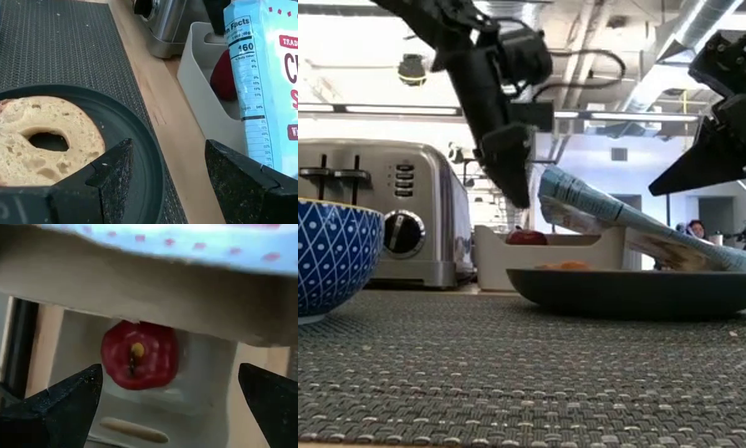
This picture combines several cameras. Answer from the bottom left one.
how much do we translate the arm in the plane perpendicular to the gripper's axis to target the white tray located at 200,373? Right: 4.1 cm and down: 5.5 cm
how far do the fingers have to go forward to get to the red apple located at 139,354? 3.9 cm
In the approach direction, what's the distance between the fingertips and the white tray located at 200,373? 9.5 cm
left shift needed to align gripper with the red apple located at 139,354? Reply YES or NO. YES
